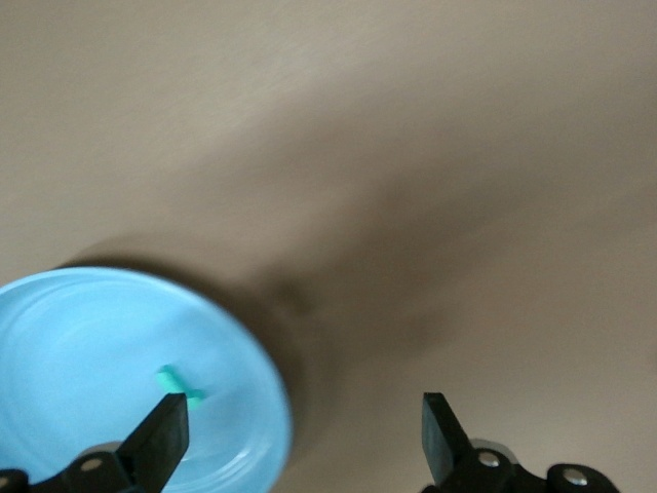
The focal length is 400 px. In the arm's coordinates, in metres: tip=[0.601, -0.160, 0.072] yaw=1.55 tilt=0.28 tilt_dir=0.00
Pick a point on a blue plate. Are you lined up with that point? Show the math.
Blue plate: at (89, 334)
Spot straight below the gripper: (313, 308)
Error right in the image: about -0.133 m
Error up in the image: about -0.010 m
Image right, in the arm's axes = (cos(yaw), sin(yaw)) = (cos(1.55), sin(1.55)) = (0.021, 1.000)
Image up, in the arm's axes = (-sin(yaw), cos(yaw)) = (-1.000, 0.021)
Move = error right * image right + error up * image up = -0.133 * (0.021, 1.000) + (-0.010) * (-1.000, 0.021) = (0.007, -0.133) m
New position = tip + move = (0.601, -0.160) + (0.007, -0.133) = (0.608, -0.293) m
Distance to move = sqrt(0.007^2 + (-0.133)^2) = 0.133 m
Lined up (within 0.02 m)? 0.133 >= 0.02, so no
